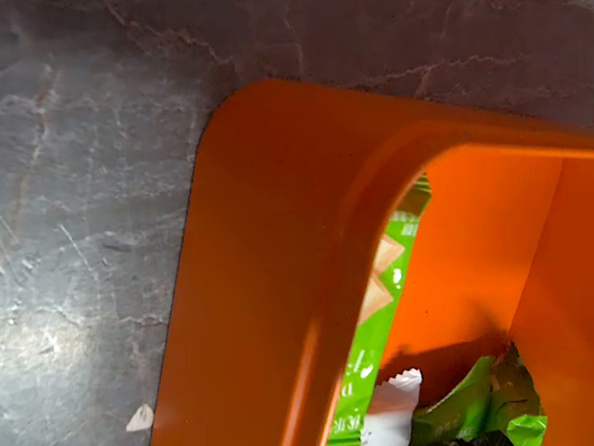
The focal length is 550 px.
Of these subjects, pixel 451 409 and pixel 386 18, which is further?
pixel 451 409

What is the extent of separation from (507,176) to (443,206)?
0.127 ft

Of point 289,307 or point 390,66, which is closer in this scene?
point 289,307

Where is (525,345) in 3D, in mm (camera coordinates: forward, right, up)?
(279, 102, -52)

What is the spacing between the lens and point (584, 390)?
10.24 inches

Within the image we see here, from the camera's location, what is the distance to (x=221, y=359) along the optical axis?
135mm

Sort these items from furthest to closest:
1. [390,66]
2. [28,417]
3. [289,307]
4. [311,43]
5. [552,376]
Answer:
[552,376] → [390,66] → [311,43] → [28,417] → [289,307]

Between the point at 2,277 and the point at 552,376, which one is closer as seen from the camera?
the point at 2,277

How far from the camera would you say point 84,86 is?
4.65 inches

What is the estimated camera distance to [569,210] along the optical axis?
262 mm

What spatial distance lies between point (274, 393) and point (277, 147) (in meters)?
0.049

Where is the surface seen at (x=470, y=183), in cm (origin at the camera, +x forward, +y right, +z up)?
(22.5, 6.4, 1.4)

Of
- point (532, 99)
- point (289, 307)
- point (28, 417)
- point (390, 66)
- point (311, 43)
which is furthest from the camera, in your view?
point (532, 99)

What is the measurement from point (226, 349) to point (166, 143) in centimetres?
5.0

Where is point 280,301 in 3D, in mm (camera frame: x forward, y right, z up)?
(118, -4, -15)

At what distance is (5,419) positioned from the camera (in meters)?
0.132

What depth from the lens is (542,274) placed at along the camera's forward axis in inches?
10.73

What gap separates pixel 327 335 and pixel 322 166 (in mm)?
31

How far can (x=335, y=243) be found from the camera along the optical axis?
0.106 meters

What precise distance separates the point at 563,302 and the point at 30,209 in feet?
0.753

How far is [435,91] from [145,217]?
110 millimetres

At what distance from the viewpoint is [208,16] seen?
0.132 metres

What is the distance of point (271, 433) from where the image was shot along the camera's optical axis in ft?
0.395
